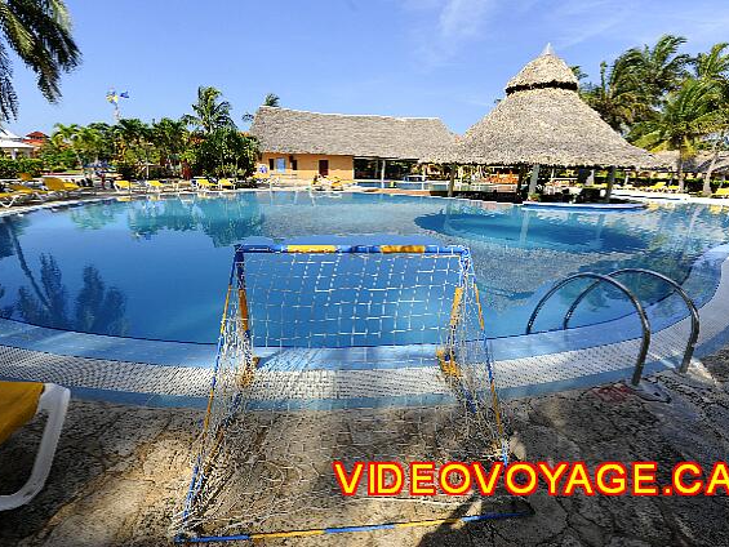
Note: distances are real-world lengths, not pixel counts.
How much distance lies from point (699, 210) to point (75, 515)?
27.9 m

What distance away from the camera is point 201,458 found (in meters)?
2.32

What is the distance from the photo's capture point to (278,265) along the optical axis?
8195mm

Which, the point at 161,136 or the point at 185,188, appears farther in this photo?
the point at 161,136

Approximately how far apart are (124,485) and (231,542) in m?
0.86

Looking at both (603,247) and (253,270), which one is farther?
(603,247)

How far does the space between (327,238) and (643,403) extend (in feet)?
32.0

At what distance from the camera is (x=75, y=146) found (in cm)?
3109

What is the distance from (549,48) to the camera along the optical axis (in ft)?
74.0

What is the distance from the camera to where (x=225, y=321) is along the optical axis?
2.81 m

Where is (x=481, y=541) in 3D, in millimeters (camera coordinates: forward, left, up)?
(2050, -645, -1478)

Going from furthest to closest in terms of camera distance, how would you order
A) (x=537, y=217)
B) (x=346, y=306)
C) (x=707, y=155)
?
(x=707, y=155) > (x=537, y=217) > (x=346, y=306)

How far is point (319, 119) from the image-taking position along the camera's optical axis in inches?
1324

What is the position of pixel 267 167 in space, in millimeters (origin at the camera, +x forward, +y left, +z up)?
(31674, 8471, 9285)

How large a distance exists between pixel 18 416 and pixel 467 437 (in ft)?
9.64

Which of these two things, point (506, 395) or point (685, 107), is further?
point (685, 107)

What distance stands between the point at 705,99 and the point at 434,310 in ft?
112

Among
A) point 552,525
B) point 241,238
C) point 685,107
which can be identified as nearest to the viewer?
point 552,525

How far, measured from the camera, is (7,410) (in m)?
2.11

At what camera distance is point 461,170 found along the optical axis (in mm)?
41963

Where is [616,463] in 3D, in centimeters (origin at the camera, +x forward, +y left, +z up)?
(263, -175, -133)

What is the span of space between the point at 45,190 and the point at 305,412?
22.0 m

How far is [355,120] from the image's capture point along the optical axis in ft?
115
